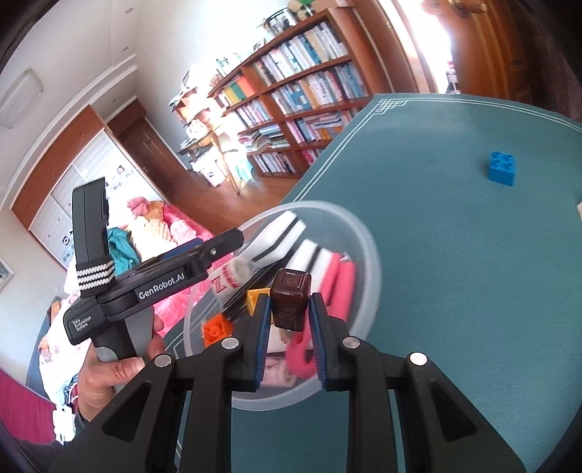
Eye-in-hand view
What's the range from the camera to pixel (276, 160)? 193.7 cm.
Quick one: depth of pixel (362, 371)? 6.0 cm.
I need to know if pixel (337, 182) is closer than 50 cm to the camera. Yep.
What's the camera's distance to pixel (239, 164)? 241.9 cm.
